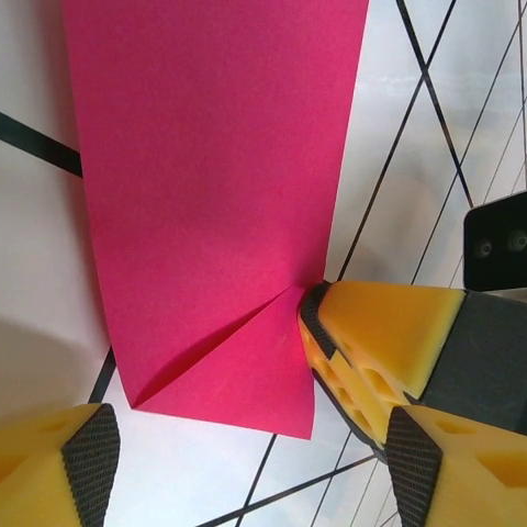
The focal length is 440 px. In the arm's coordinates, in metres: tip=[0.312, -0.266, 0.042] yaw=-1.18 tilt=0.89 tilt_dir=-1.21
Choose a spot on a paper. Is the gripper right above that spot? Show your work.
Paper: at (212, 103)
Spot straight below the gripper: (158, 364)
Offset right in the picture ≈ 0.023 m
Offset up in the picture ≈ 0.061 m
Picture right, in the arm's axes = (cos(yaw), sin(yaw)) = (cos(-1.18), sin(-1.18)) = (0.381, -0.925)
Picture up, in the arm's axes = (-sin(yaw), cos(yaw)) = (0.925, 0.381)
Move = offset right × picture right + offset up × picture up = 0.023 × (0.381, -0.925) + 0.061 × (0.925, 0.381) = (0.065, 0.002) m
Target = tip + move = (0.312, -0.266) + (0.065, 0.002) = (0.377, -0.264) m
Distance to move = √(0.065² + 0.002²) = 0.065 m
Lined up (within 0.02 m)? 0.065 ≥ 0.02, so no
